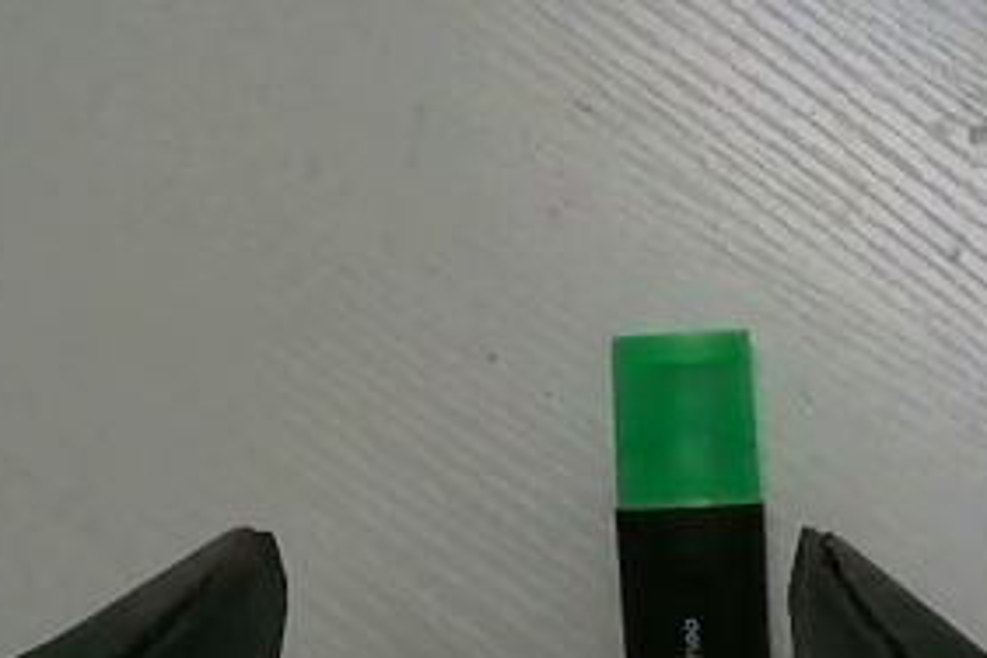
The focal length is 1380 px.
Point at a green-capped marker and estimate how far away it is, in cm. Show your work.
Location: (687, 463)
Edge pixels: (624, 620), (764, 615)
Apparent span = √((764 − 624)² + (620 − 615)²) = 140 px
Actual span ≈ 2.5 cm
Distance from the camera = focal length × actual span / apparent span = 1380 × 2.5 / 140 = 24.6 cm
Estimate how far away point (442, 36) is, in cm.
27.6
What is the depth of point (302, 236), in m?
0.281
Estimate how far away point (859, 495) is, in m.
0.257
